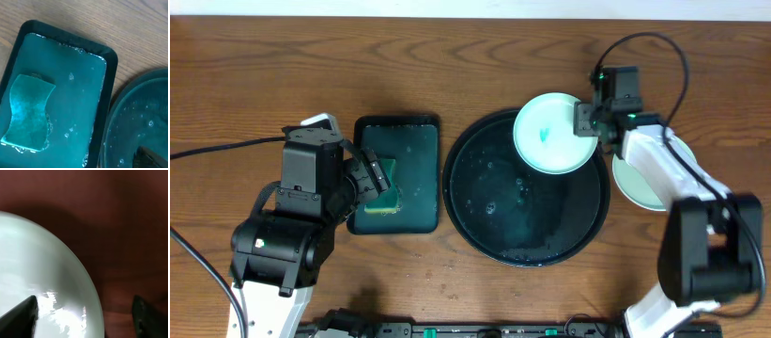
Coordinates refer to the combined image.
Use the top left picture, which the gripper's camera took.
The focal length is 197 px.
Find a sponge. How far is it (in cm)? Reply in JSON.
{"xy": [29, 111], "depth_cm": 31.9}
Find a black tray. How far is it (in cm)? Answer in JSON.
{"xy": [147, 136], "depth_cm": 38.1}
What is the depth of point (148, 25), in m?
0.45
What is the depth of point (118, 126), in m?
0.37
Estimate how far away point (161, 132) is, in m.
0.39
